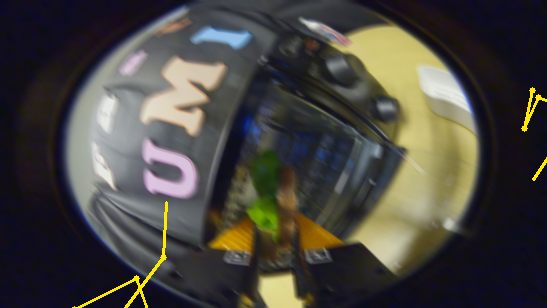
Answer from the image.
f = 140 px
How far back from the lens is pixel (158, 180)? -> ~48.1 centimeters
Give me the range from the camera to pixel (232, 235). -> ~8.8 centimeters
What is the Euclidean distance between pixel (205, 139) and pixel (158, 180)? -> ~34.3 centimeters
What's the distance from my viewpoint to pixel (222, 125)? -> ~50.9 centimeters
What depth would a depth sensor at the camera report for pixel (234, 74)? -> ~45.2 centimeters
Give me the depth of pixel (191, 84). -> ~40.5 centimeters
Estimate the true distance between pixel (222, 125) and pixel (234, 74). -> ~25.5 centimeters
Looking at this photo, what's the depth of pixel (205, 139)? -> ~50.5 centimeters
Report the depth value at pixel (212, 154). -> ~53.1 centimeters
